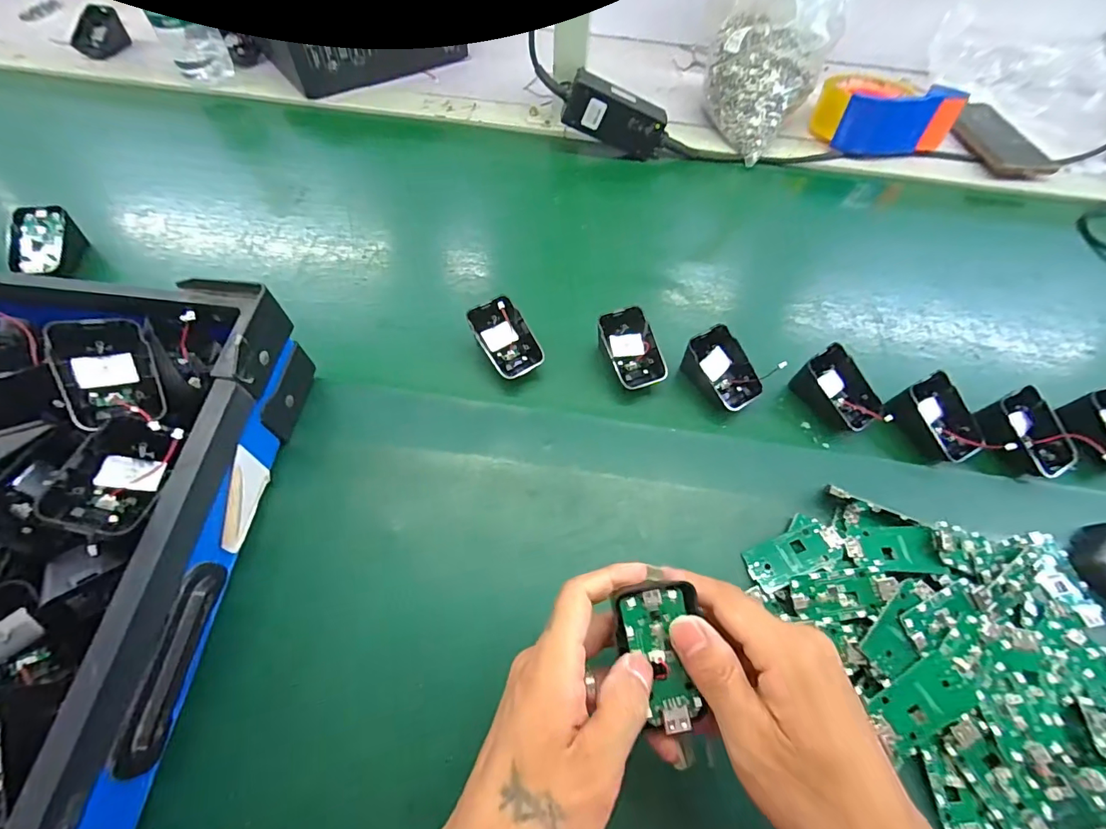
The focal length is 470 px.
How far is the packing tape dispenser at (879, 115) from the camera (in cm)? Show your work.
Edges: (814, 107), (950, 130)
True size ≈ 16.9 cm
Size in pixels = √((950 - 814)² + (130 - 107)²) = 138 px
Depth = focal length · true size / size in pixels = 470 · 16.9 / 138 = 57.6 cm
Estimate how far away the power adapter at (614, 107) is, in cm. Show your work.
Edges: (568, 94), (663, 139)
True size ≈ 12.1 cm
Size in pixels = √((663 - 568)² + (139 - 94)²) = 105 px
Depth = focal length · true size / size in pixels = 470 · 12.1 / 105 = 54.2 cm
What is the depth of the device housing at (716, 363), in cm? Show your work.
Edges: (695, 336), (747, 405)
True size ≈ 7.4 cm
Size in pixels = √((747 - 695)² + (405 - 336)²) = 86 px
Depth = focal length · true size / size in pixels = 470 · 7.4 / 86 = 40.4 cm
